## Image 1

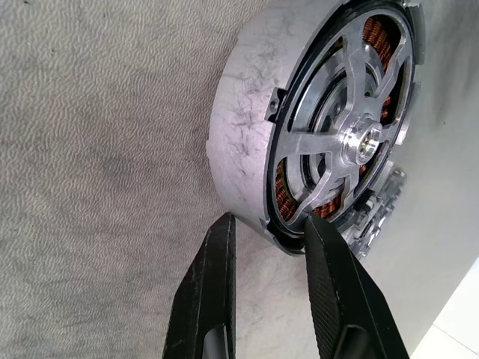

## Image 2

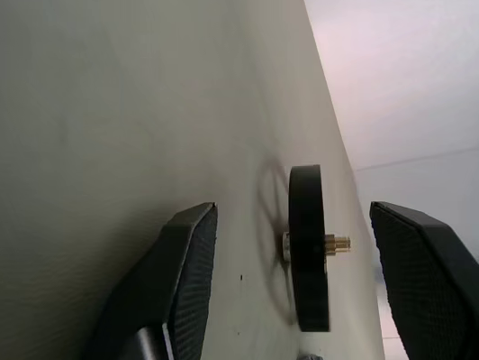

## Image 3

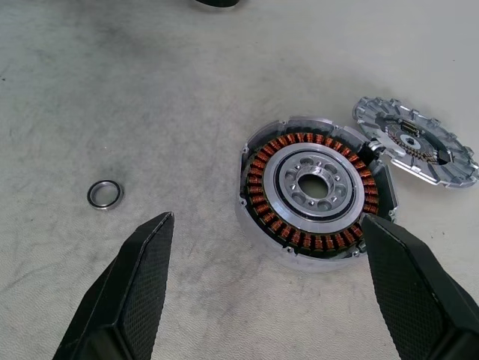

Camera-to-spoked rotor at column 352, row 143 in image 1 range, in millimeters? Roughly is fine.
103
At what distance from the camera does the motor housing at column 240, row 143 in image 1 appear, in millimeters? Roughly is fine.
76
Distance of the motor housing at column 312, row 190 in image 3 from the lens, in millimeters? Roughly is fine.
174
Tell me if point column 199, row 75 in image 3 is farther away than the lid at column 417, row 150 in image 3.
Yes
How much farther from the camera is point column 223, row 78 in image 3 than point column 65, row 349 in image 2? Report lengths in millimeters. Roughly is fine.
169
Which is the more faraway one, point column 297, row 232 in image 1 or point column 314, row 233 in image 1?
point column 297, row 232 in image 1
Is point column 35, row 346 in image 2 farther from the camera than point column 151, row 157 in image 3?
No
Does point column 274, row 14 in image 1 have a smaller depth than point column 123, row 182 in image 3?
Yes
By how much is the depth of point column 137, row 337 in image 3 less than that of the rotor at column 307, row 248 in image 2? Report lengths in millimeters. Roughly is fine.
85
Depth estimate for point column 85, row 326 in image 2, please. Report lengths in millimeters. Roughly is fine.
66
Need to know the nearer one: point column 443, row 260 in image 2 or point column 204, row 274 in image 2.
point column 443, row 260 in image 2
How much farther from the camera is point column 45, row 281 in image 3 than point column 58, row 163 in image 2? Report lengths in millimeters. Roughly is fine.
79
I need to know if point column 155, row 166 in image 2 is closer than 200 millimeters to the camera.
Yes
